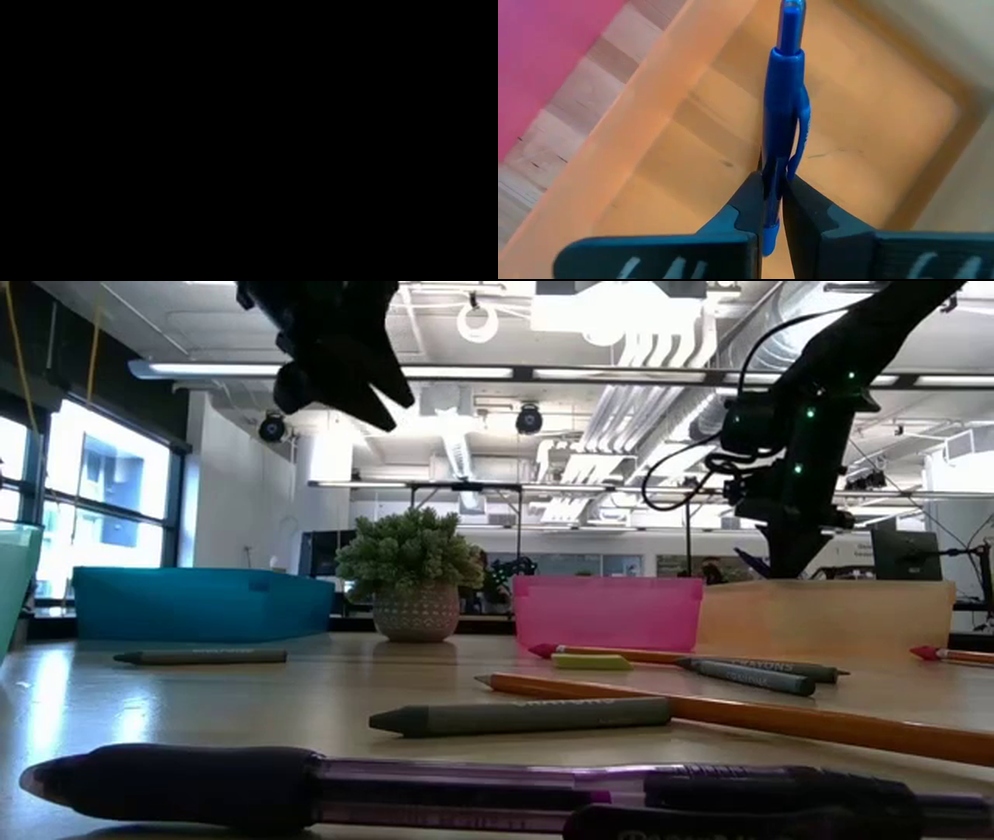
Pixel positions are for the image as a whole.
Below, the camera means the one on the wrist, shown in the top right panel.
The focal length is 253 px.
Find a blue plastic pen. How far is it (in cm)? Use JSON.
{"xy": [784, 116], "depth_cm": 8.3}
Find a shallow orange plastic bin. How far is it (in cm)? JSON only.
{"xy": [677, 140], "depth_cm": 17.3}
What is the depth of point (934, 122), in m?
0.185
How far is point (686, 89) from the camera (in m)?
0.173
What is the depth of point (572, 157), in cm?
16.8
